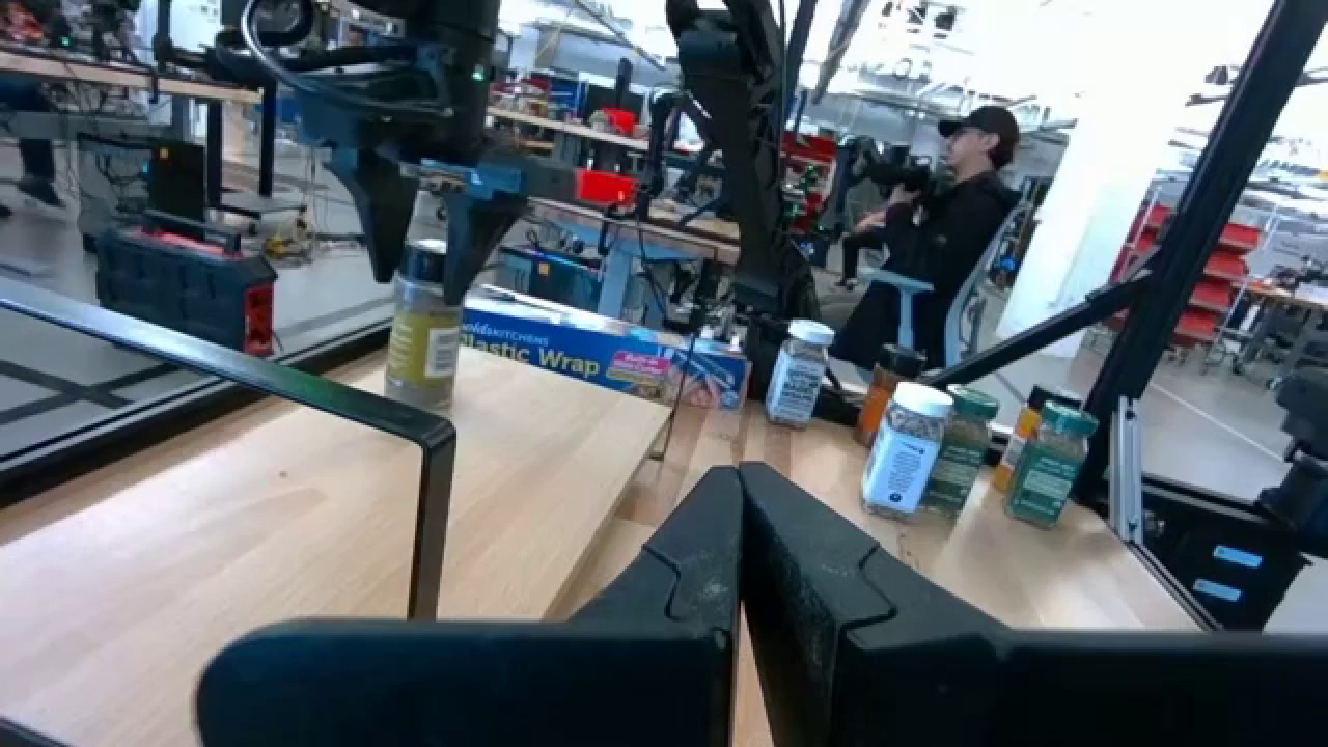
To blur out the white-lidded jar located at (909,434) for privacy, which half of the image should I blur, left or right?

Right

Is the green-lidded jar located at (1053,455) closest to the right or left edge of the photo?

Right

